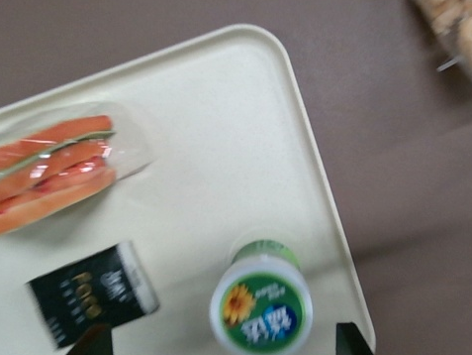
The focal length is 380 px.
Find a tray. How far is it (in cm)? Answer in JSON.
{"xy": [208, 136], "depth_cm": 27.9}
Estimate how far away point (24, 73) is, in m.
0.286
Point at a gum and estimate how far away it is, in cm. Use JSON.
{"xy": [260, 309], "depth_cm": 19.5}
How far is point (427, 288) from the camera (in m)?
0.277
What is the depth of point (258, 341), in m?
0.196
